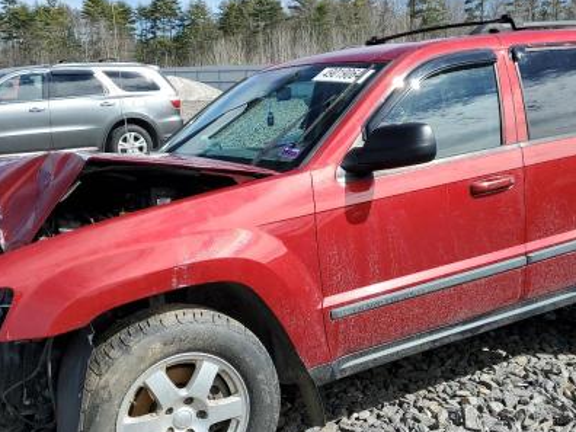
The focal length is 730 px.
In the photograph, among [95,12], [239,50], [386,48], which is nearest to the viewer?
[386,48]

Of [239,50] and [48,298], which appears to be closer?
[48,298]

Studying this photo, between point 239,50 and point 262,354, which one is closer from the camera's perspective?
point 262,354

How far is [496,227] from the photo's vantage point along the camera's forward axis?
3.52 meters

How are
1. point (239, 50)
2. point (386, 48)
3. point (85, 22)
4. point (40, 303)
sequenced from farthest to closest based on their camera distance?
point (85, 22) > point (239, 50) > point (386, 48) > point (40, 303)

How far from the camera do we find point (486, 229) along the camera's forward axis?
349cm

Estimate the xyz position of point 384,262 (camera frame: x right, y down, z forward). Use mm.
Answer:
(431, 207, 3207)

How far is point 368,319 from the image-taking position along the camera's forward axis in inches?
126

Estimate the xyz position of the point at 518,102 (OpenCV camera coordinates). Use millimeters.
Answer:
(1170, -574, 3671)

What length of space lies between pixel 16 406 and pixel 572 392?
8.90 ft

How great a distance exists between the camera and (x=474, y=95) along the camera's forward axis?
3.59 metres

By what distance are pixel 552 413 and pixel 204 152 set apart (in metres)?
2.21

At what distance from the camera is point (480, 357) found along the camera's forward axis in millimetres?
4213

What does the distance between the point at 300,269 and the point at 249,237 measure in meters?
0.28

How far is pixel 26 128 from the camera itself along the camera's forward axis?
39.0 feet

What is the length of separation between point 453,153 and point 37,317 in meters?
1.99

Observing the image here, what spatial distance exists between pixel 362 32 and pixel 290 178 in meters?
39.6

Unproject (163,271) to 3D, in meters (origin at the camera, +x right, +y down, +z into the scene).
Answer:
(-0.46, 0.21, 2.69)

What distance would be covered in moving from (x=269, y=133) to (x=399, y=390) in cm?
153

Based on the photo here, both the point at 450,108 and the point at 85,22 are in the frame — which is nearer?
the point at 450,108

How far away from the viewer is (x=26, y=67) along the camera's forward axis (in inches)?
492

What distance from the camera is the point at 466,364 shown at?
4.12m

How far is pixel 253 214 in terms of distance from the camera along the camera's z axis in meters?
2.91
